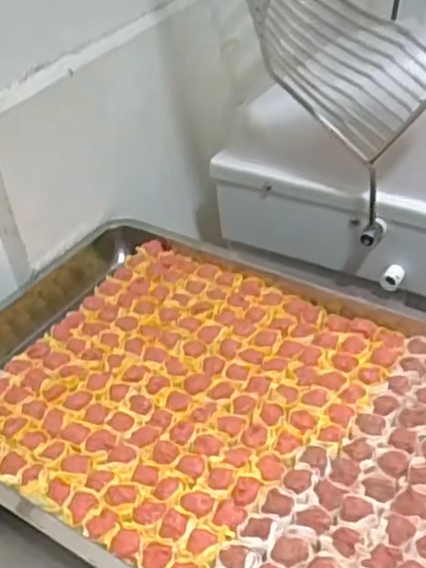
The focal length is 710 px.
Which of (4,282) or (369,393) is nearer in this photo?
(369,393)

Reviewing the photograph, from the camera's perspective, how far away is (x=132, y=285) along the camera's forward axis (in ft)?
2.650

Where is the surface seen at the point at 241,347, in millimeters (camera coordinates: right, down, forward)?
(29, 65, 715)

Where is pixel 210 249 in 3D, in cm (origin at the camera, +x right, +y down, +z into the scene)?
(-0.3, -4.0, 83.5)

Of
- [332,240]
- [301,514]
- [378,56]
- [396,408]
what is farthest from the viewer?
[332,240]

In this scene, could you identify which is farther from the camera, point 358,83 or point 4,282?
point 4,282

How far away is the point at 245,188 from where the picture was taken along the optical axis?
91.2 centimetres

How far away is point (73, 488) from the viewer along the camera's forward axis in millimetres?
603

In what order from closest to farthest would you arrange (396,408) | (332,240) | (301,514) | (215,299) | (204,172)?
(301,514) → (396,408) → (215,299) → (332,240) → (204,172)

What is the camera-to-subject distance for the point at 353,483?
0.580 m

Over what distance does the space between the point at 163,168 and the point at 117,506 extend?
0.507m

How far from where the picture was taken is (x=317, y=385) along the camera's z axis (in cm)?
66.6

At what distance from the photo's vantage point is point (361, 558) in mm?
530

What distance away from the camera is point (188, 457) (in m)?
0.616

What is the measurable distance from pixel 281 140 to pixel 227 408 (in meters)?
0.381

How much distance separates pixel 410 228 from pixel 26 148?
435 mm

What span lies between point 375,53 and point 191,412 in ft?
1.292

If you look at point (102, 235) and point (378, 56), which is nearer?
point (378, 56)

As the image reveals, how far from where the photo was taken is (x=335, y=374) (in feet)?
2.208

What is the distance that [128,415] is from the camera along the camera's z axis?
0.660 metres

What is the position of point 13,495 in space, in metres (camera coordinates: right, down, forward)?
(-0.170, 0.180, 0.594)

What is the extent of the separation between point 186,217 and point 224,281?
242 millimetres

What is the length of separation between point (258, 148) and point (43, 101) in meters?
0.281
